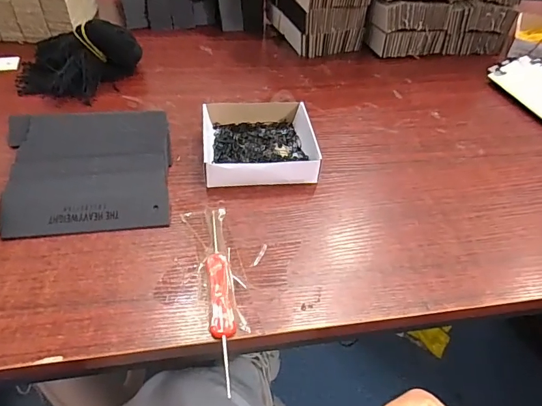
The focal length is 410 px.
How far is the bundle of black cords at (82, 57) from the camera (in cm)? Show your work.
Endpoints: (18, 93), (137, 42)
Actual span ≈ 14.9 cm
Span in the image = sqrt((137 - 18)^2 + (93 - 42)^2) = 129 px
Distance = focal length * actual span / span in the image = 410 * 14.9 / 129 = 47.4 cm
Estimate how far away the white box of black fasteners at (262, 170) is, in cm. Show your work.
Endpoints: (202, 144), (318, 144)
Actual span ≈ 11.4 cm
Span in the image = 318 - 202 = 116 px
Distance = focal length * actual span / span in the image = 410 * 11.4 / 116 = 40.3 cm
